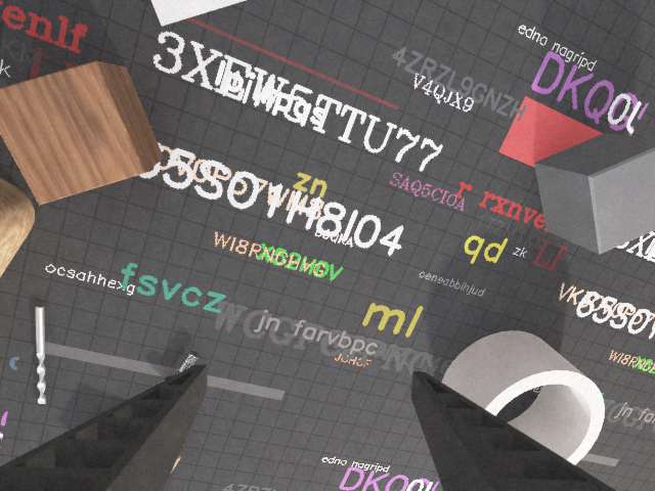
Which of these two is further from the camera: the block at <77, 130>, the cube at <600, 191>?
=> The cube
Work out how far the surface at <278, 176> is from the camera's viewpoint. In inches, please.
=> 9.7 inches
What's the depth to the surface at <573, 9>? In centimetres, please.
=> 24.3 centimetres
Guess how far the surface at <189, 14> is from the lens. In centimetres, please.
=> 20.9 centimetres
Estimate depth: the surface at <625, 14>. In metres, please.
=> 0.250 metres
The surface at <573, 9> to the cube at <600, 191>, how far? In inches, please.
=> 4.2 inches
